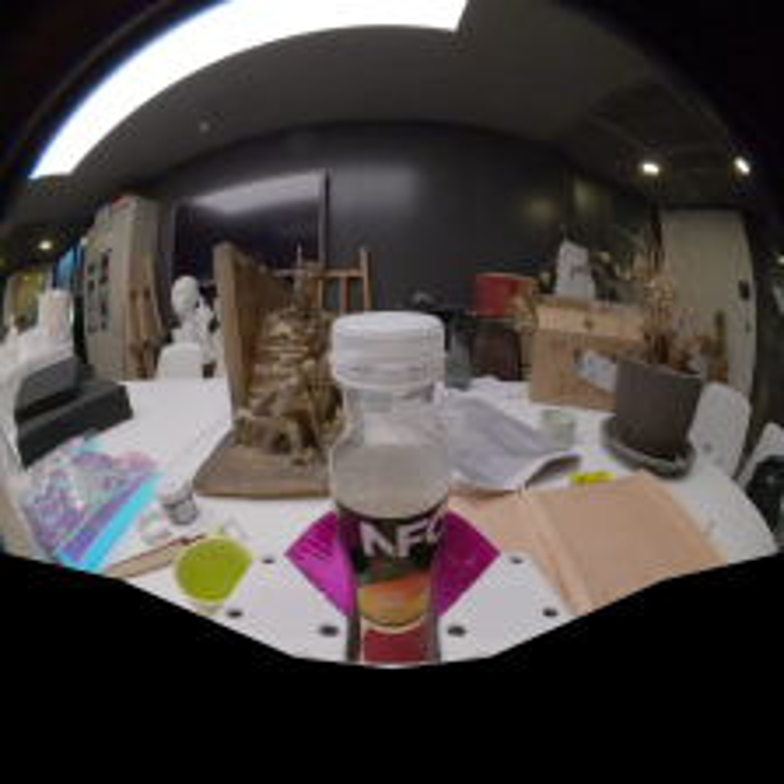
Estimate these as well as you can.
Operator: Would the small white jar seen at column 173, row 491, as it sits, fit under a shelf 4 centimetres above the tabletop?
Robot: No
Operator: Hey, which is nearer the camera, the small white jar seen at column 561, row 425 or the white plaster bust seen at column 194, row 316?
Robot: The small white jar
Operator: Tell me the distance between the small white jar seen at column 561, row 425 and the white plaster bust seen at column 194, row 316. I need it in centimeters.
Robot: Around 258.0 centimetres
